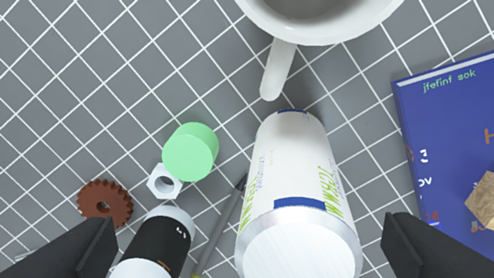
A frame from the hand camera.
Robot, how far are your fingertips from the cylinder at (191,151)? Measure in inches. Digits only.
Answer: 5.7
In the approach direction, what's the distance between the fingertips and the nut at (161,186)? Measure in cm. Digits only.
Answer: 15.8
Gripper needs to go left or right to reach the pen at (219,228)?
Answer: left
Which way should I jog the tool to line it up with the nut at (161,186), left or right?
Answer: left
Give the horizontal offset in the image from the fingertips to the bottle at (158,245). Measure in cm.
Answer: left 6.4
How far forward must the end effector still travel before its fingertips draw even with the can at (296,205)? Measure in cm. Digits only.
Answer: 2.6
